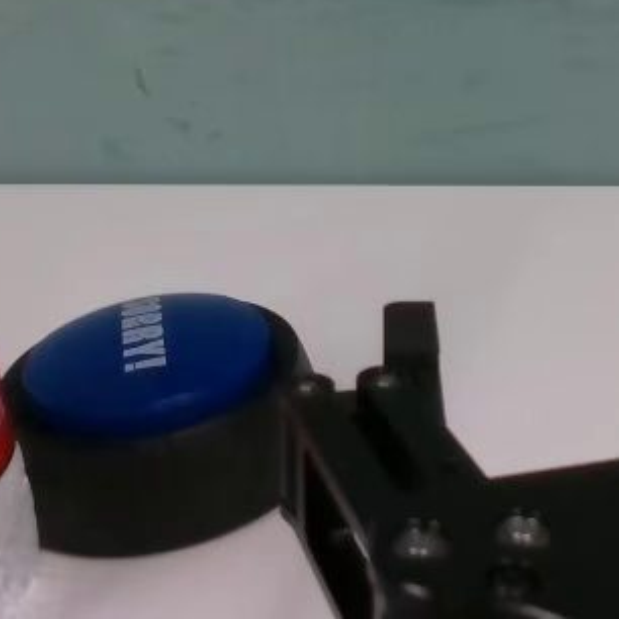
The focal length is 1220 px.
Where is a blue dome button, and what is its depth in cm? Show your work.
Position in the image: (160, 365)
Endpoints: (25, 391), (269, 342)
Span in the image = sqrt((269 - 25)^2 + (391 - 342)^2) = 249 px
Actual span ≈ 6.1 cm
Distance from the camera = focal length * actual span / span in the image = 1220 * 6.1 / 249 = 29.9 cm
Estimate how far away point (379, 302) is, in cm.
41.8
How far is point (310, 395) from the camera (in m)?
0.15
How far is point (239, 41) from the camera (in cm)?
52.3
